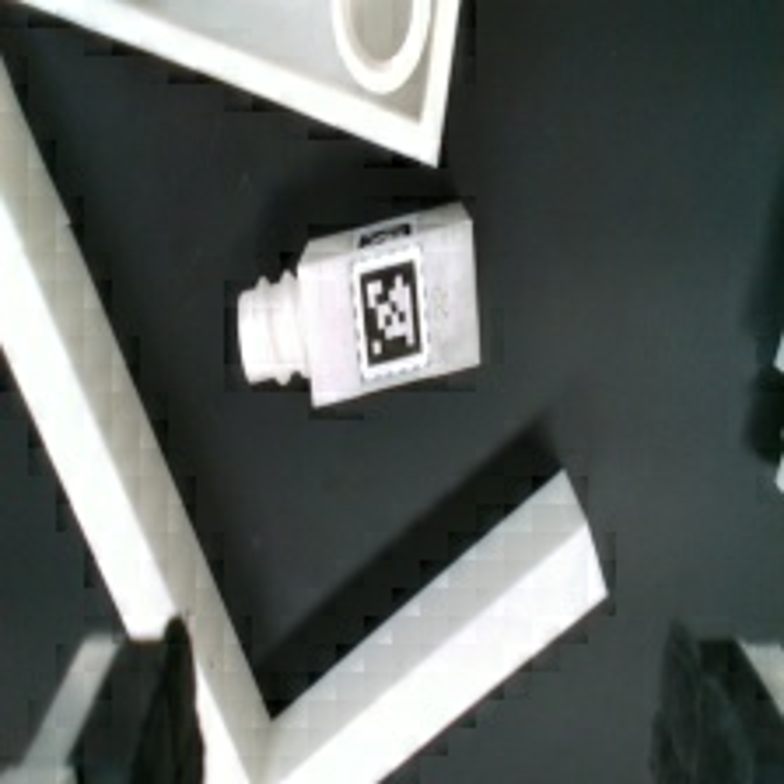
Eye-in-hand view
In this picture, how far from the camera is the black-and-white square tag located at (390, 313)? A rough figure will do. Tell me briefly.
Maybe 20 cm.
